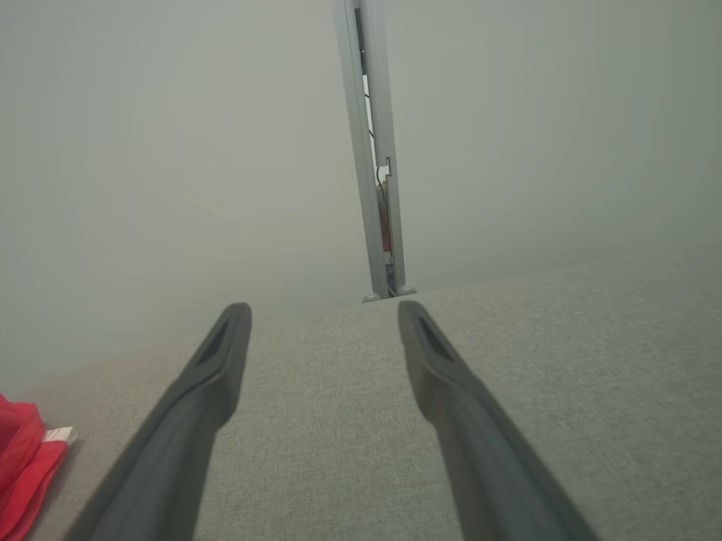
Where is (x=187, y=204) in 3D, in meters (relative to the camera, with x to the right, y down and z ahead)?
(-0.306, -0.119, 0.636)

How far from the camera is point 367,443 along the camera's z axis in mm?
245

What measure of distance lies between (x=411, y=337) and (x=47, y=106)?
73.4cm

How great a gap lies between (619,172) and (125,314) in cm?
98.5

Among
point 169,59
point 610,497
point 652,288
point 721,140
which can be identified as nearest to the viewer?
point 610,497

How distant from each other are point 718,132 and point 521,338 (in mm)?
705

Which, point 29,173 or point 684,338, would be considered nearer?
point 684,338

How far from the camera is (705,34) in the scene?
2.093 feet

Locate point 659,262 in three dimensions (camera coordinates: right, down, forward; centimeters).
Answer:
(36.3, -0.9, 46.5)

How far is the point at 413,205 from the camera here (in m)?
0.707

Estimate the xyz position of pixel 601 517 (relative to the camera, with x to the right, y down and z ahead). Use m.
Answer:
(0.126, 0.129, 0.190)

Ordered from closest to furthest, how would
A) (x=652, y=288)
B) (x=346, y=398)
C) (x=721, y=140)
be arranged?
1. (x=346, y=398)
2. (x=652, y=288)
3. (x=721, y=140)

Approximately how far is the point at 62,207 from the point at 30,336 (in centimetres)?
29.8

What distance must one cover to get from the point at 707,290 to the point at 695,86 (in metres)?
0.503

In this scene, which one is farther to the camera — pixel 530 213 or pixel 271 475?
pixel 530 213

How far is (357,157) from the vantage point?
656 millimetres

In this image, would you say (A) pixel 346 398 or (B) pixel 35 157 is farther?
(B) pixel 35 157

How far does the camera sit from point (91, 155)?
1.902 feet

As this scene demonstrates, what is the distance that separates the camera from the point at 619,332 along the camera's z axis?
0.330 meters

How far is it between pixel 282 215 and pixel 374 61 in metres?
0.296

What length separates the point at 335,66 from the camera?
599 mm

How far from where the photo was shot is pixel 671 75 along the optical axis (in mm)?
661

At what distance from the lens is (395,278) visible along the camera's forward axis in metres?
0.764
